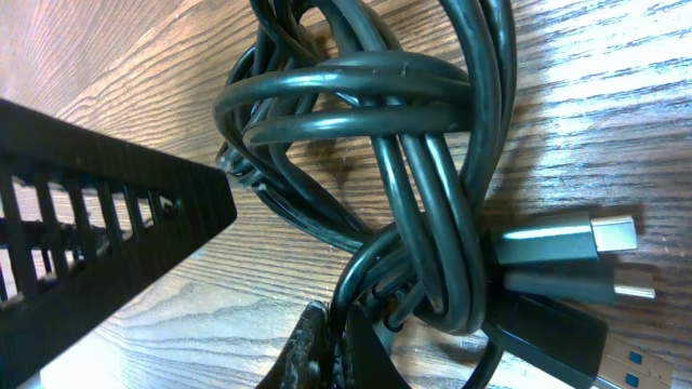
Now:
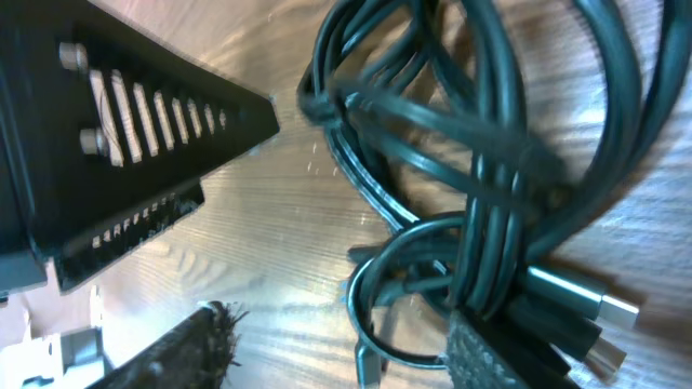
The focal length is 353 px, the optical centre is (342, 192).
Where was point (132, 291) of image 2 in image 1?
hidden
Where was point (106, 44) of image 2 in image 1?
moved
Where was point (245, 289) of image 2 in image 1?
[177, 298]
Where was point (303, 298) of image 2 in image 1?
[231, 300]
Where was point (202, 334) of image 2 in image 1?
on the gripper
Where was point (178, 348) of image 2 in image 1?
on the gripper
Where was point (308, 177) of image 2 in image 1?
hidden
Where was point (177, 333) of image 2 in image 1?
on the gripper
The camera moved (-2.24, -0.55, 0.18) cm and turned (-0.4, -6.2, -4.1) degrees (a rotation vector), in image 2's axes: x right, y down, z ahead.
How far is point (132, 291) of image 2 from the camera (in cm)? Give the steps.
Match in image 1: hidden, so can't triangulate
Estimated depth: about 48.3 cm
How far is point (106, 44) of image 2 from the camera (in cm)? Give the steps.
Match in image 1: it moved, so can't triangulate
Estimated depth: about 8.9 cm
